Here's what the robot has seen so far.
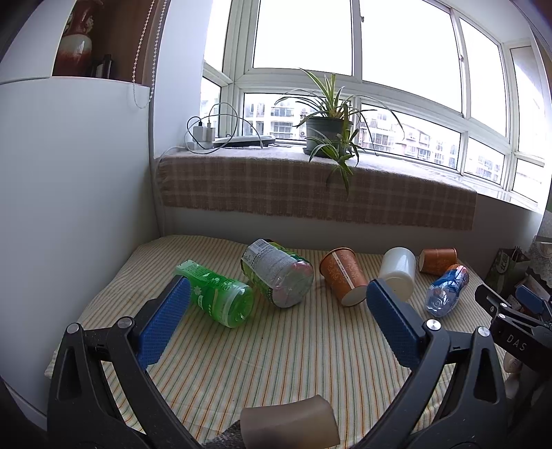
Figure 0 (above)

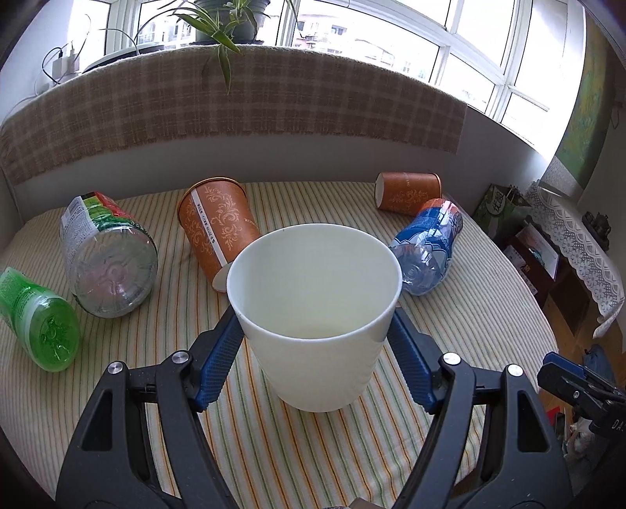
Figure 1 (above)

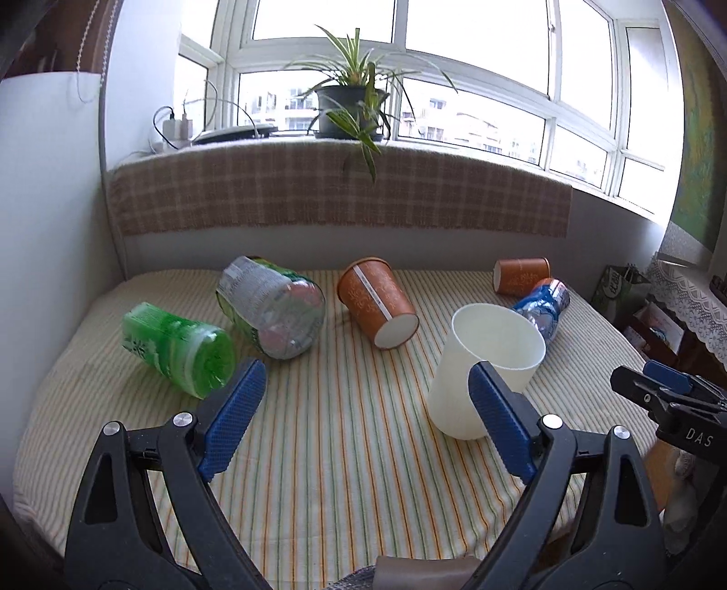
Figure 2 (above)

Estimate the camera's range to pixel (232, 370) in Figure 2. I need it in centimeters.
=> 22.7 centimetres
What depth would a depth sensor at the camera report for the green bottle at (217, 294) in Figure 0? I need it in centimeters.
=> 24.8 centimetres
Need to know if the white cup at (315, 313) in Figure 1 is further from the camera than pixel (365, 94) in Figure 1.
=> No
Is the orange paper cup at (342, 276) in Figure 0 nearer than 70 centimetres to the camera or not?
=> Yes
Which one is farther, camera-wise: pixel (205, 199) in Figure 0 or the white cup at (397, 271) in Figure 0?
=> Pixel (205, 199) in Figure 0
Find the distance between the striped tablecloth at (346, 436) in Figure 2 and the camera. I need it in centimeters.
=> 19.8 centimetres
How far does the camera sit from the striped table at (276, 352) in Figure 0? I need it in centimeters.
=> 23.1 centimetres
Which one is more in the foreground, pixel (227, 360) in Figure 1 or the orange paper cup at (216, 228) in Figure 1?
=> Pixel (227, 360) in Figure 1
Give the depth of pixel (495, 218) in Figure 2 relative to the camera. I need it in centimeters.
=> 47.5 centimetres
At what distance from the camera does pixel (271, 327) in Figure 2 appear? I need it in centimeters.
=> 22.8 centimetres
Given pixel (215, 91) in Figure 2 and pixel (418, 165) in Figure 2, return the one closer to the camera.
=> Pixel (418, 165) in Figure 2
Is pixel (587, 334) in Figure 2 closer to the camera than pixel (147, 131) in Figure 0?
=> Yes
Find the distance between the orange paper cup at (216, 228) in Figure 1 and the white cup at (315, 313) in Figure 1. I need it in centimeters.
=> 9.4 centimetres
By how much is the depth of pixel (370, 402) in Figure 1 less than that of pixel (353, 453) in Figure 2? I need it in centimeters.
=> 3.6 centimetres
